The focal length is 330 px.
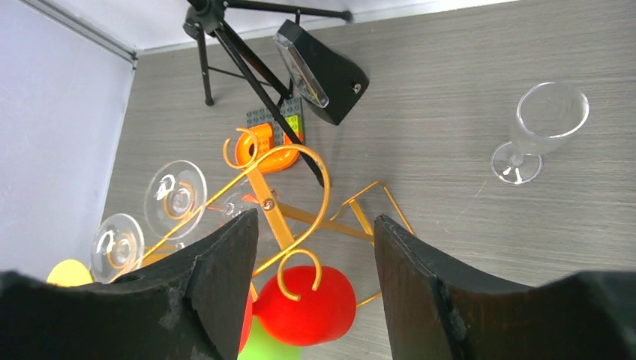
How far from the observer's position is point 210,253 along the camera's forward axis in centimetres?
9.2

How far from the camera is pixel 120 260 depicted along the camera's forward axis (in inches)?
11.68

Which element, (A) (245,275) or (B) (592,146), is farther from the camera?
(B) (592,146)

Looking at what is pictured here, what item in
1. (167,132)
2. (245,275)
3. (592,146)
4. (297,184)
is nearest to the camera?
(245,275)

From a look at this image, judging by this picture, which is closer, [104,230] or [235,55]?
[104,230]

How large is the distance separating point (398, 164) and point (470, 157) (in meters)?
0.112

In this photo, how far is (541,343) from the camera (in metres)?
0.042

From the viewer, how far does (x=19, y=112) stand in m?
0.718

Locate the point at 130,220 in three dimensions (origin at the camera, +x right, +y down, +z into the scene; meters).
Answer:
(-0.175, 0.037, 0.297)

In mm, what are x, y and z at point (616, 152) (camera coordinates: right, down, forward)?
(403, -39, 435)

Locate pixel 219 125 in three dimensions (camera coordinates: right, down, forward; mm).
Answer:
(-225, -124, 725)

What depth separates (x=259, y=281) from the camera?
61.3 centimetres

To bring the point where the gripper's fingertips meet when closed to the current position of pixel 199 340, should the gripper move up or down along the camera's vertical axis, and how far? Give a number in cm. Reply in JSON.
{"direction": "down", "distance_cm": 2.2}

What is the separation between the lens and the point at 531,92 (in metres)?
0.301

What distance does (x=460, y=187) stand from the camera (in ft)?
1.656

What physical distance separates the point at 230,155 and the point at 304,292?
1.495 feet

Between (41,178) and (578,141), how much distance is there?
1075mm

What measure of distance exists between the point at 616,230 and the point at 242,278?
515 millimetres

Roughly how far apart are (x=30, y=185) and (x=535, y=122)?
3.217ft

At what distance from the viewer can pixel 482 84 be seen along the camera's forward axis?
520 millimetres

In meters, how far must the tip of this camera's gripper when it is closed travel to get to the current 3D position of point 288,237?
0.089

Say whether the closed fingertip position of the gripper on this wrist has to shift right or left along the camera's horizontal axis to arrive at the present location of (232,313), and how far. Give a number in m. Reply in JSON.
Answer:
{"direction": "left", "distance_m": 0.026}

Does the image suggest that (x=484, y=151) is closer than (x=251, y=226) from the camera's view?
No

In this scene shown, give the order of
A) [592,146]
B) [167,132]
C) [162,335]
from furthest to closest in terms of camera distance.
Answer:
[167,132], [592,146], [162,335]

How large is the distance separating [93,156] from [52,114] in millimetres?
137

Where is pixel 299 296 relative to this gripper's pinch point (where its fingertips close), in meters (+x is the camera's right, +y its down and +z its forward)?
(-0.015, 0.086, 0.138)

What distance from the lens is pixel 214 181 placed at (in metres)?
0.699
